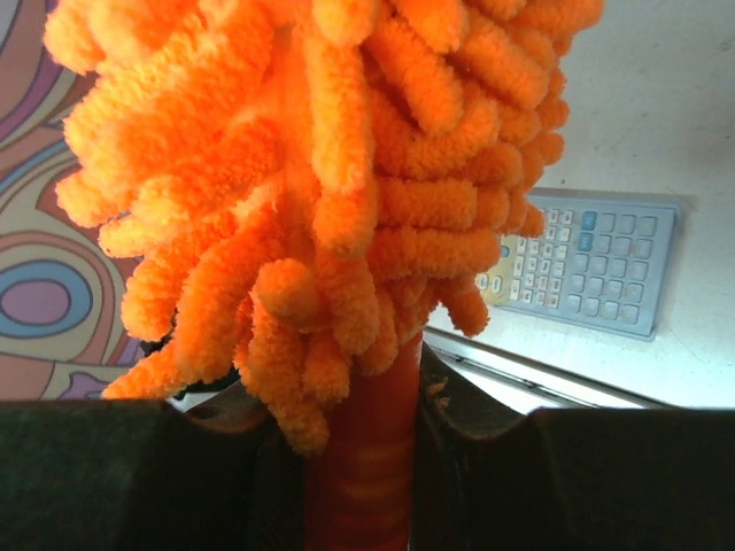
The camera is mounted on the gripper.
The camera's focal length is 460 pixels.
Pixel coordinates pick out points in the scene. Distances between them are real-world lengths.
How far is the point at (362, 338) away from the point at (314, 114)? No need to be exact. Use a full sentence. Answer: A string stretched from the point at (362, 338) to the point at (314, 114) would measure 3cm.
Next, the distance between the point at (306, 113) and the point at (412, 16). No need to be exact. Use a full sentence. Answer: The real-world distance between the point at (306, 113) and the point at (412, 16) is approximately 2cm.
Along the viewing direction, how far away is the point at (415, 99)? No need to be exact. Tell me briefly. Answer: The point at (415, 99) lies at roughly 7cm from the camera.
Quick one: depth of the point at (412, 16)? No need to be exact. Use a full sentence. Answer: Seen from the camera, the point at (412, 16) lies at a depth of 6cm.
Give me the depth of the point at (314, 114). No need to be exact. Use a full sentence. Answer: The distance between the lens and the point at (314, 114) is 6cm.
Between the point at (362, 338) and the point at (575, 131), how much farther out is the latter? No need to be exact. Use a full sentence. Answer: Measured from the camera, the point at (575, 131) sits behind the point at (362, 338) by 23cm.
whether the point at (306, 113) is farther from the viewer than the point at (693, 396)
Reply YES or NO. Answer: NO
